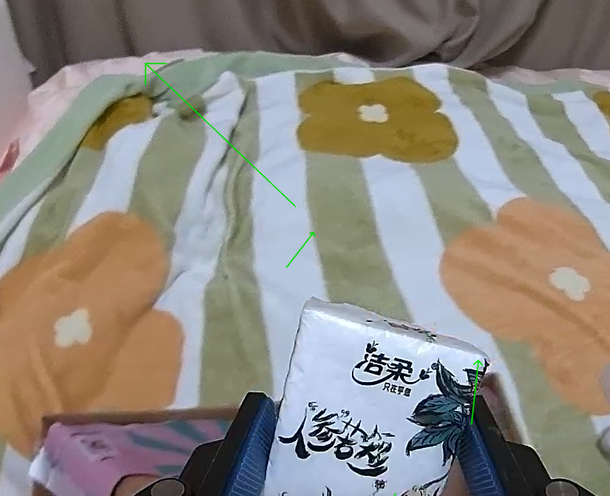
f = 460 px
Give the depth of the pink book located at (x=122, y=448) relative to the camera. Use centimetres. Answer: It's roughly 28.8 centimetres from the lens.
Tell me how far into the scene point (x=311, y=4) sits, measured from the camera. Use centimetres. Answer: I'd say 85.4 centimetres.
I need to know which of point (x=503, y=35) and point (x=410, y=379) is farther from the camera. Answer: Point (x=503, y=35), it's more distant.
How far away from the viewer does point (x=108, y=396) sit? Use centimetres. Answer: 39.1 centimetres or so.
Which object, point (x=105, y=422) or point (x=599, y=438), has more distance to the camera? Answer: I think point (x=599, y=438).
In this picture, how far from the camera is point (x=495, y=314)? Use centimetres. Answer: Around 41.4 centimetres.
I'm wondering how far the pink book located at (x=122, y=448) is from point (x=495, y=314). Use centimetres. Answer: Just about 35.4 centimetres.
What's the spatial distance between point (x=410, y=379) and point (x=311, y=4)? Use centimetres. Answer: I get 92.5 centimetres.
